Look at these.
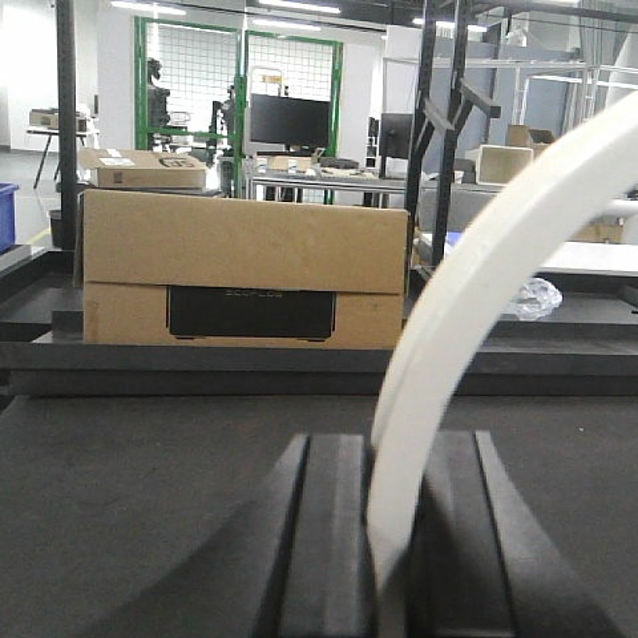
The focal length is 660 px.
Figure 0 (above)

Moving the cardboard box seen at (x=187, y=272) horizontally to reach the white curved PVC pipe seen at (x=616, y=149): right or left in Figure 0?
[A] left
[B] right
B
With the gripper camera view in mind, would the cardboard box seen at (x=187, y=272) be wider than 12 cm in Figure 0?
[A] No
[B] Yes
B
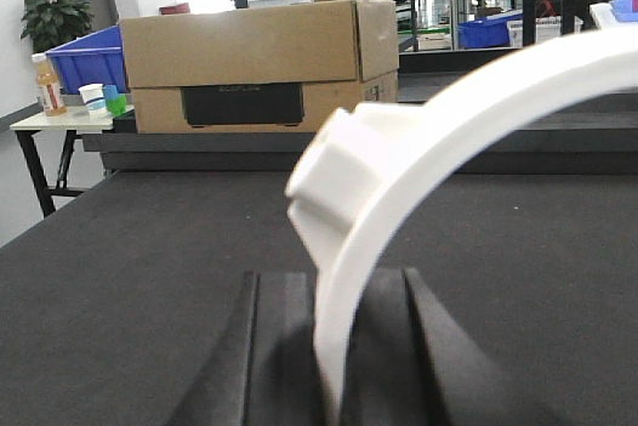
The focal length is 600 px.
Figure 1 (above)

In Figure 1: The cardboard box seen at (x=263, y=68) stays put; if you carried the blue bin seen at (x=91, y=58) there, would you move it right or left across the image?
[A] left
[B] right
B
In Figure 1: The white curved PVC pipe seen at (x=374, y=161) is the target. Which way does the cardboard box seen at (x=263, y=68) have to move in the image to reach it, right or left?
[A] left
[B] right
B
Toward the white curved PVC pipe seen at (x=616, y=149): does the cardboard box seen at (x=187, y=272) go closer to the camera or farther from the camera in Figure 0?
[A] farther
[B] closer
B
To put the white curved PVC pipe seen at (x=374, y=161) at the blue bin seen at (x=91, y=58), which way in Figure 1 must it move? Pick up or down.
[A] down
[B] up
B
